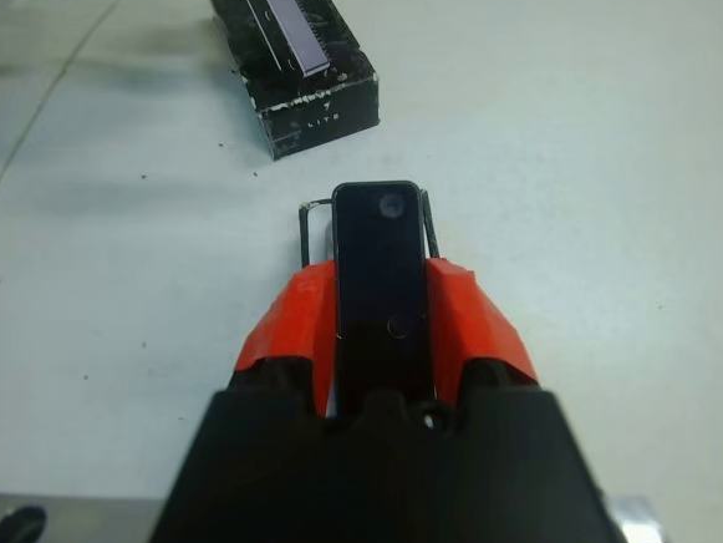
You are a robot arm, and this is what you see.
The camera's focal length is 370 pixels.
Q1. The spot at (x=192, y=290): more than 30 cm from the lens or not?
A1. no

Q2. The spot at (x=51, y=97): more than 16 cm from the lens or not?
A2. yes

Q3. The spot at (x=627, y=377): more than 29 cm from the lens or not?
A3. no

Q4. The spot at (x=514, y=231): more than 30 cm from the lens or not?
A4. no

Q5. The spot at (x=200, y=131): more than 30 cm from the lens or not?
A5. no

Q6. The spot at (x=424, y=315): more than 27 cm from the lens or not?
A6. no

